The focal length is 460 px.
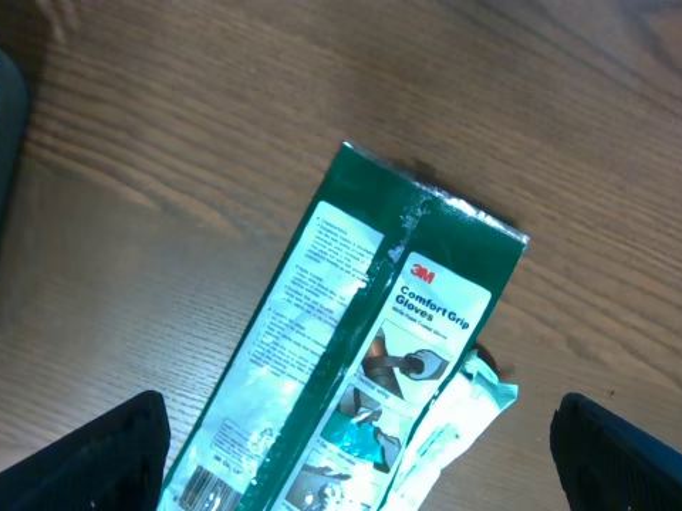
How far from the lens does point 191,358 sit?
0.320 meters

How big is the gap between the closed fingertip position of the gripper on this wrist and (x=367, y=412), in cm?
20.7

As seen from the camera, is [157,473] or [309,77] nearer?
[157,473]

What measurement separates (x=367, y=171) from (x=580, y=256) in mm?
166

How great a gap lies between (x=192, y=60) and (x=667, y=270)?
0.369 m

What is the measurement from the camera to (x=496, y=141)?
12.63 inches

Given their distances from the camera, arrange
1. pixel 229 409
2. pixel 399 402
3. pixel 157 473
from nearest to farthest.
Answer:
1. pixel 157 473
2. pixel 399 402
3. pixel 229 409

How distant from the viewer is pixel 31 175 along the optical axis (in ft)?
1.021

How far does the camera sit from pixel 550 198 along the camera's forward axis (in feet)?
1.063

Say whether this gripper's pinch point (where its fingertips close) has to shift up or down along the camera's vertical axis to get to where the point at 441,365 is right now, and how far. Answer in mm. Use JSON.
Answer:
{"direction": "down", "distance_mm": 36}

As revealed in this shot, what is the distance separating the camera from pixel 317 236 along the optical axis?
1.014 ft

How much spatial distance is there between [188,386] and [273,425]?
2.62 inches

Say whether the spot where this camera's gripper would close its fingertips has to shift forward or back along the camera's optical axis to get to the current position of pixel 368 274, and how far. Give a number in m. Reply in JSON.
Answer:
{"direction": "forward", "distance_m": 0.205}

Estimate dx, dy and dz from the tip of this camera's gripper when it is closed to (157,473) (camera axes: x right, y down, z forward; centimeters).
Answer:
(-4.2, 1.3, 0.4)

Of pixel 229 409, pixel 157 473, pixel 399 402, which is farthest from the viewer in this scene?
pixel 229 409

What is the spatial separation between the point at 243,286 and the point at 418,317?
0.120m

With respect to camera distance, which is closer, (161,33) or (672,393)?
(161,33)

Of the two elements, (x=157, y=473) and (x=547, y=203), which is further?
(x=547, y=203)

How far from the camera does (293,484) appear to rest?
0.297 m

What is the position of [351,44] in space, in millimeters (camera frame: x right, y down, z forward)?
(8, -144, 315)

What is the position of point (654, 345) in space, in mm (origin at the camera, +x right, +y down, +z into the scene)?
(233, 67, 331)

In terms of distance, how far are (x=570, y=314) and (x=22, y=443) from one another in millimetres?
394

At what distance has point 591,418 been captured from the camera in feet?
0.261

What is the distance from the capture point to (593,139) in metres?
0.323

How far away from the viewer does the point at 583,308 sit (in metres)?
0.328

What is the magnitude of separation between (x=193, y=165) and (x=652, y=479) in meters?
0.304

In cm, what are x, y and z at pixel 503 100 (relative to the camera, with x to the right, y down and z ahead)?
(11.5, -10.9, 32.0)
